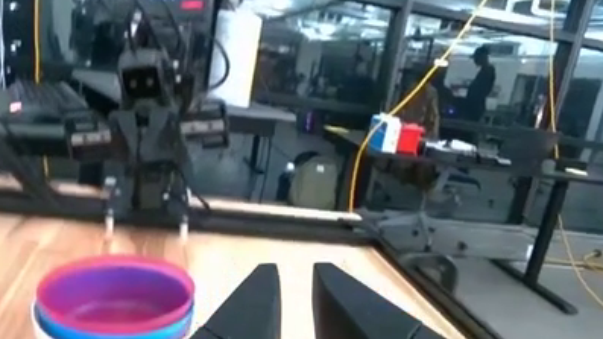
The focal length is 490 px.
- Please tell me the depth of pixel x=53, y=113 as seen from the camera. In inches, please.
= 37.8
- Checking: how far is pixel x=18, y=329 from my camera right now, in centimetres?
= 40.6
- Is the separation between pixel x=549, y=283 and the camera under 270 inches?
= yes
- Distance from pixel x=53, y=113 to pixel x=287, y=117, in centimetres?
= 59.8
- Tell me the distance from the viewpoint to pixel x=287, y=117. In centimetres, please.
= 134.0
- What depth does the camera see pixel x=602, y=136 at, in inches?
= 181.7
